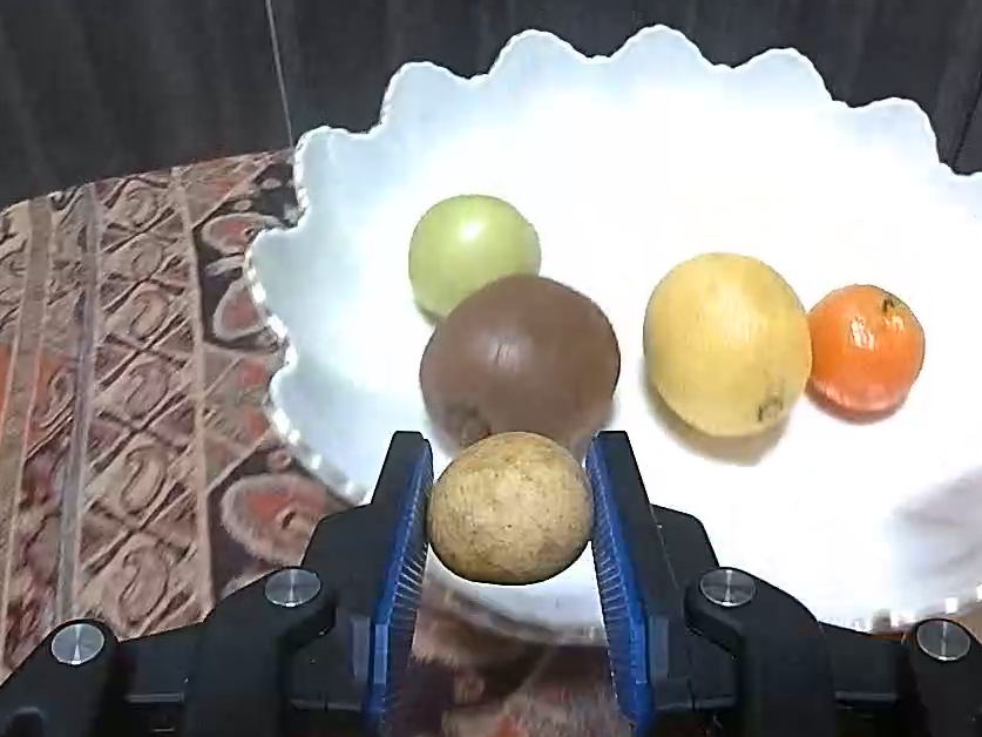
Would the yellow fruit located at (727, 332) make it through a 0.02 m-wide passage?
no
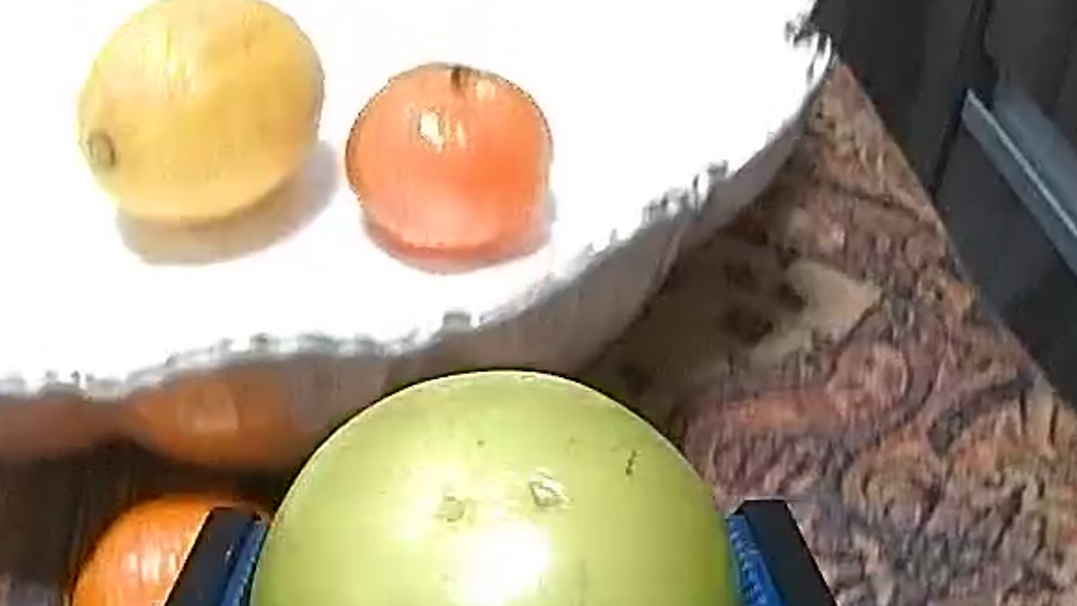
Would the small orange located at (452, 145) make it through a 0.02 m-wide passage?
no
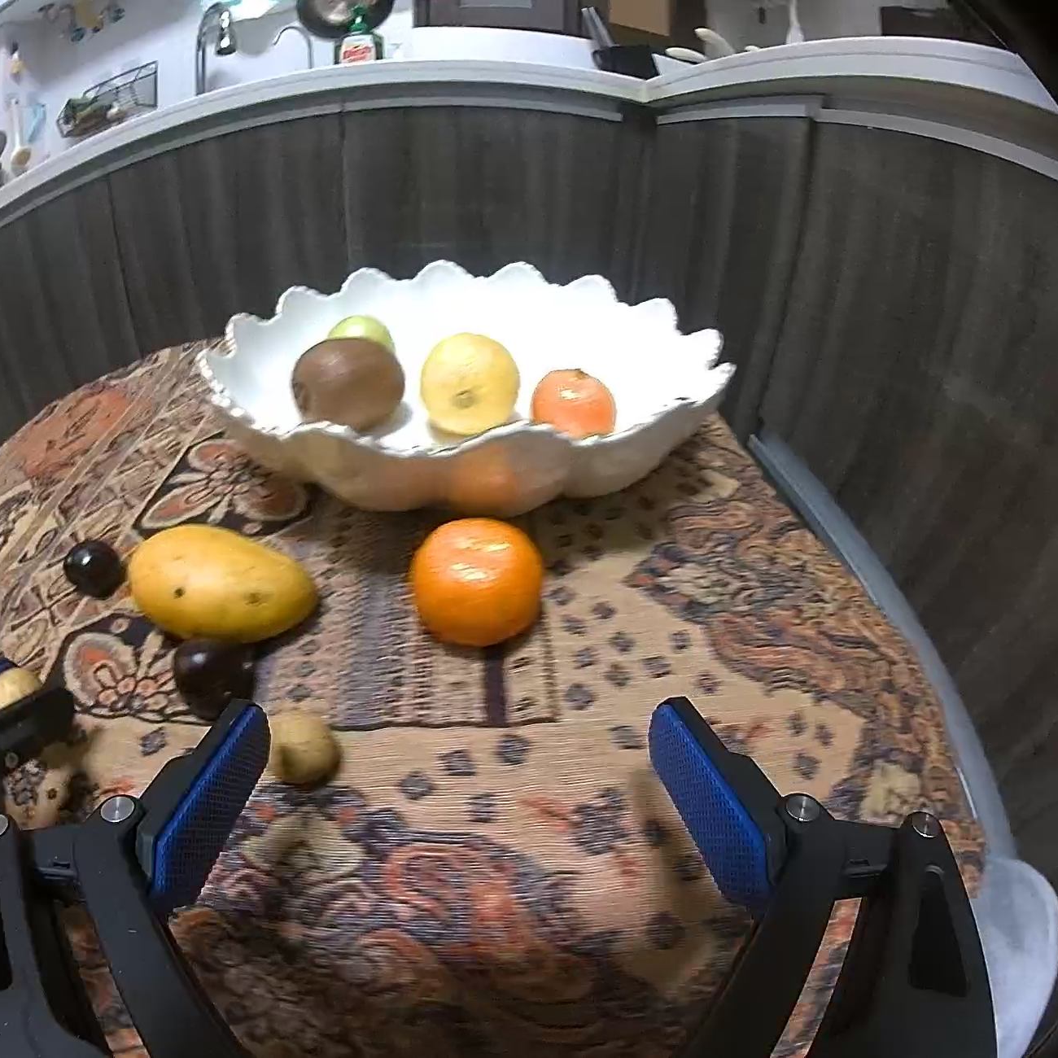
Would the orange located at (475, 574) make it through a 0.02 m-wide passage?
no
